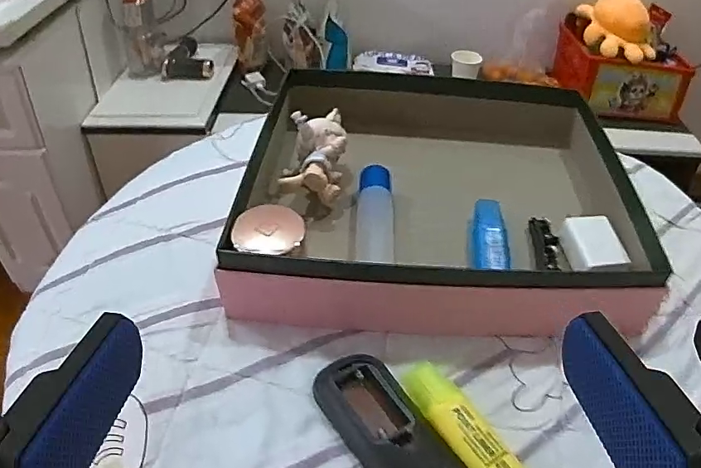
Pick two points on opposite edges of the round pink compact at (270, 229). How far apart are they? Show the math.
Real size ≈ 4.4 cm
Edges: (231, 229), (305, 229)
Apparent size = 305 - 231 = 74 px
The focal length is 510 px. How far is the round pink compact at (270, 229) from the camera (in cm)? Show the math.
Distance from the camera = focal length · real size / apparent size = 510 · 4.4 / 74 = 30.3 cm
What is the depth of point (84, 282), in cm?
31.9
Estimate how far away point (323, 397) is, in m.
0.257
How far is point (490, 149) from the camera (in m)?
0.458
